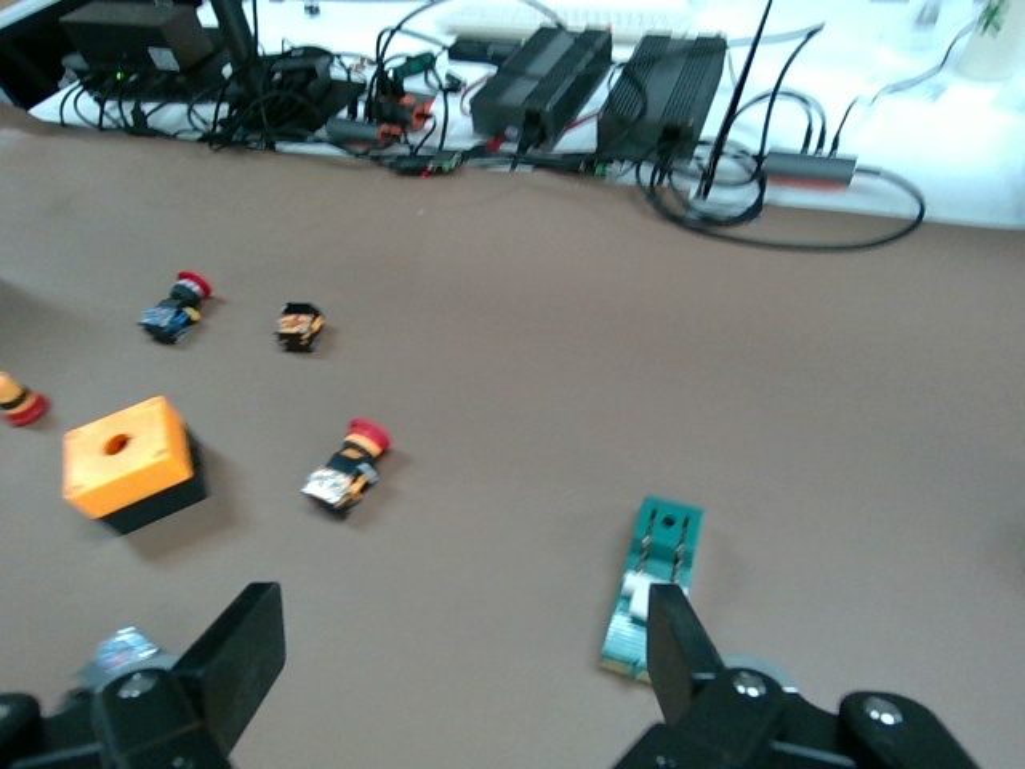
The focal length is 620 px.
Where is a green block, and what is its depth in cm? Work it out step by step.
Location: (663, 545)
Endpoints: (629, 678), (677, 501)
Apparent span = √((677 − 629)² + (678 − 501)²) = 183 px
Actual span ≈ 11.7 cm
Distance = focal length × actual span ÷ apparent span = 620 × 11.7 ÷ 183 = 39.6 cm
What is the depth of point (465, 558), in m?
0.464
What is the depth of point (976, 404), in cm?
50.1
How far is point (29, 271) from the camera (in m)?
0.774
